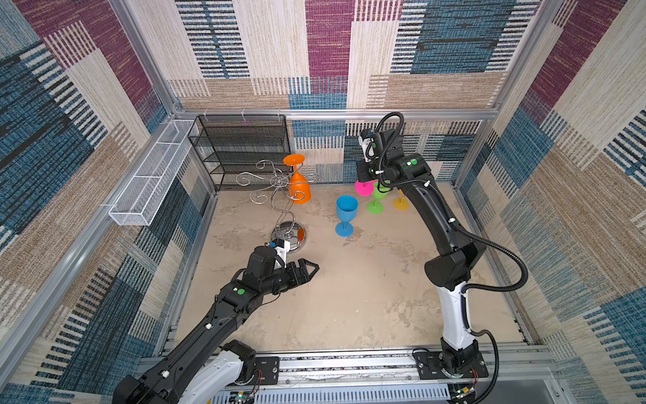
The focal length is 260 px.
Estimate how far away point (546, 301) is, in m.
0.787
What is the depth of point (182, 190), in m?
1.019
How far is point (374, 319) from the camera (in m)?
0.842
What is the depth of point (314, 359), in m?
0.778
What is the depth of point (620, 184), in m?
0.578
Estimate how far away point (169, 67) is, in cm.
84.1
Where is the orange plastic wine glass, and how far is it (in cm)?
(299, 190), 93.6 cm
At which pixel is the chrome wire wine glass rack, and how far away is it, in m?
(280, 183), 0.797 m
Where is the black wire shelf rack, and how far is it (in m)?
(237, 152), 1.122 m
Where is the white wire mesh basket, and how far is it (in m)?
(140, 201), 0.718 m
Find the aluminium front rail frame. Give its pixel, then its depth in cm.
(382, 378), 73.7 cm
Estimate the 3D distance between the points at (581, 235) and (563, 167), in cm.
18.9
